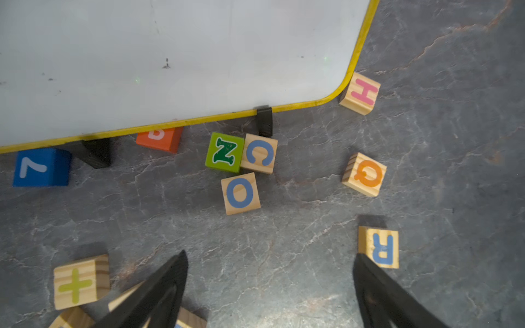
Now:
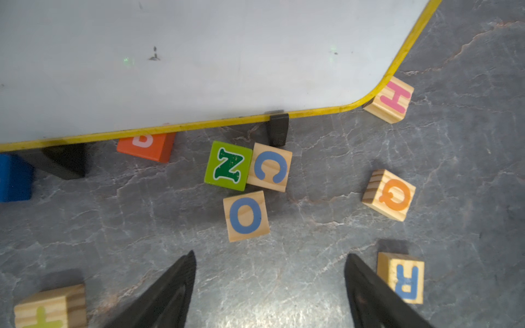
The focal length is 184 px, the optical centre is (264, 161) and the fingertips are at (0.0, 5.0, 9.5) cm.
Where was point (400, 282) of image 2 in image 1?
[377, 249]
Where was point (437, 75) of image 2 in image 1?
[403, 73]
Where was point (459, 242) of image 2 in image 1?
[434, 217]
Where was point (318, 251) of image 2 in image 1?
[305, 225]
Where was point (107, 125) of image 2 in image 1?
[129, 121]
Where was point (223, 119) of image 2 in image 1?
[219, 114]
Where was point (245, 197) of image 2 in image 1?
[239, 177]
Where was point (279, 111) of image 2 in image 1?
[264, 106]
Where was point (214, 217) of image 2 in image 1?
[214, 198]
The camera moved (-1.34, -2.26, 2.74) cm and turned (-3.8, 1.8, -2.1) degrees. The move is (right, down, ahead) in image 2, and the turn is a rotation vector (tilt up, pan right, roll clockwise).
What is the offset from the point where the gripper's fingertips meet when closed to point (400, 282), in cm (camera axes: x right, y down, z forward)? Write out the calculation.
In image 1: (377, 249)
Lens distortion: small
With the camera's turn undone = (377, 249) rotated by (3.8, -1.8, 2.1) degrees = (363, 237)
Disparity in y = 237 - 282 = -45 px
Pixels from centre = 237 - 161 = 76 px
Depth = (focal length · move down - pixels from centre · move ahead) / disparity = (184 · (-2.26) - 76 · 2.74) / (-45) = (-415.84 - 208.24) / (-45) = -624.08 / (-45) = 13.9 cm
Right of the camera ≈ 10.3 cm
Down from the camera ≈ 8.6 cm
Offset = (right, down, depth) - fingertips = (10.3, 8.6, 13.9) - (0.0, 5.0, 9.5) = (10.3, 3.6, 4.4) cm
Between the fingers? no
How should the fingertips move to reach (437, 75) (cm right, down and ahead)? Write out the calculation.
In image 1: (403, 73)
Lens distortion: small
With the camera's turn undone = (403, 73) rotated by (3.8, -1.8, 2.1) degrees = (402, 65)
Disparity in x = 402 - 437 = -35 px
Pixels from centre = 402 - 264 = 138 px
Depth = (focal length · move right - pixels from centre · move ahead) / disparity = (184 · (-1.34) - 138 · 2.74) / (-35) = (-246.56 - 378.12) / (-35) = -624.68 / (-35) = 17.8 cm
Right of the camera ≈ 16.8 cm
Down from the camera ≈ -7.9 cm
Offset = (right, down, depth) - fingertips = (16.8, -7.9, 17.8) - (0.0, 5.0, 9.5) = (16.8, -12.9, 8.3) cm
Between the fingers? no
